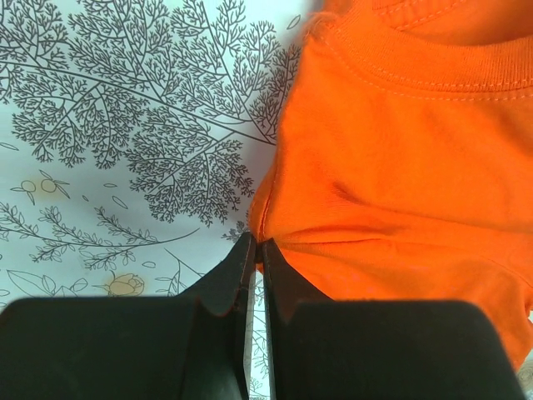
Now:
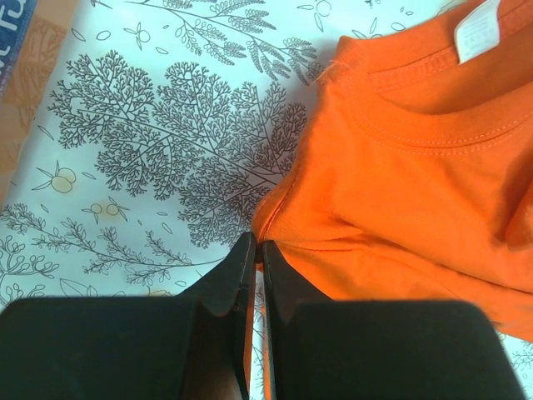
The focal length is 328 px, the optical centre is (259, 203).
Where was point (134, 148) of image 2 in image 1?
[57, 105]
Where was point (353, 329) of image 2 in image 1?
on the gripper
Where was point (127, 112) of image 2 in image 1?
[36, 58]
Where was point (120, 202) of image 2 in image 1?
[55, 176]
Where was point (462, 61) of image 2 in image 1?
out of view
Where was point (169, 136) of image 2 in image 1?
[98, 84]
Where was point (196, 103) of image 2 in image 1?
[125, 36]
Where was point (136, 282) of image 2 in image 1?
[97, 266]
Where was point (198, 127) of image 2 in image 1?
[134, 68]
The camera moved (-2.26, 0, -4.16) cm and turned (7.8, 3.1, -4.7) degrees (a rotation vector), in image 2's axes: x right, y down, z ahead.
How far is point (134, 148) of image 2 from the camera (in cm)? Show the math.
Match in image 1: (57, 105)
Lens distortion: small
Without the rotation = (57, 105) rotated by (-7.8, -3.1, 4.7) degrees = (46, 133)
Parallax in x = 46 - 134 = -88 px
Pixels from centre = 46 - 259 = -213 px
Depth = (focal length * move right - pixels from centre * move ahead) / parallax = (328 * (-2.26) - (-213) * (-4.16)) / (-88) = (-741.28 - 886.08) / (-88) = -1627.36 / (-88) = 18.5 cm
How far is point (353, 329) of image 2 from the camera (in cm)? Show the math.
Match in image 1: it moves with the camera, so can't triangulate
Estimated depth ~ 3.2 cm
